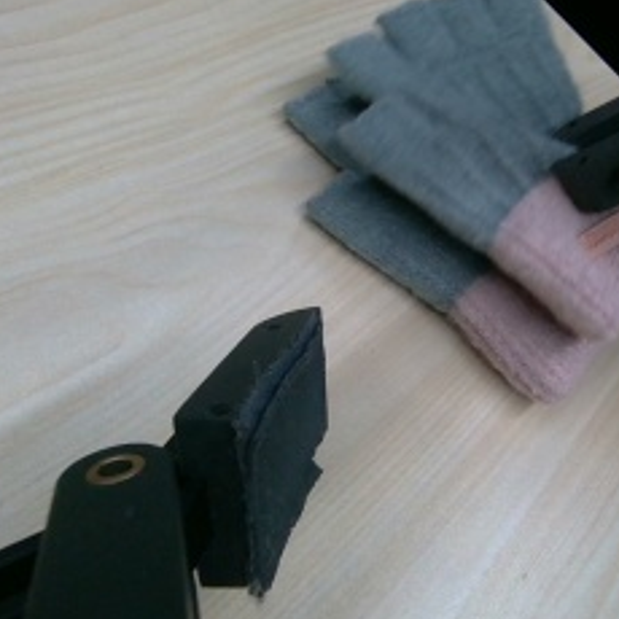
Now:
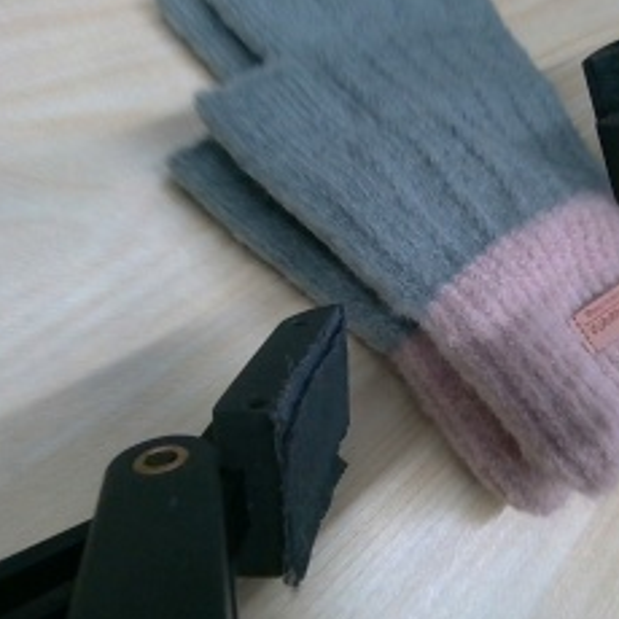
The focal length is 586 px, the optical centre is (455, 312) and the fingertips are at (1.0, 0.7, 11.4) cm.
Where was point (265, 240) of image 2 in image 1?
[369, 245]
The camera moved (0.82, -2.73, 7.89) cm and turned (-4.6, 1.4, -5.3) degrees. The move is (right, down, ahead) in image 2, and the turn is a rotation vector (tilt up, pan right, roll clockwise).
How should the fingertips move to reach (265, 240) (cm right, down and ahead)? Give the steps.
In image 1: (369, 245)
Lens distortion: small
With the camera's turn undone = (369, 245) rotated by (4.6, -1.4, 5.3) degrees = (362, 188)
Disparity in x = 362 - 265 = 97 px
Pixels from centre = 362 - 455 = -93 px
Depth = (focal length * move right - pixels from centre * move ahead) / disparity = (586 * 0.82 - (-93) * 7.89) / 97 = (480.52 - (-733.77)) / 97 = 1214.29 / 97 = 12.5 cm
Right of the camera = (x - centre x) * depth / focal length = (265 - 455) * 12.5 / 586 = -4.1 cm
Down from the camera = (y - centre y) * depth / focal length = (240 - 312) * 12.5 / 586 = -1.5 cm
Offset = (right, down, depth) - fingertips = (-4.1, -1.5, 12.5) - (1.0, 0.7, 11.4) = (-5.1, -2.2, 1.1) cm
Between the fingers? no
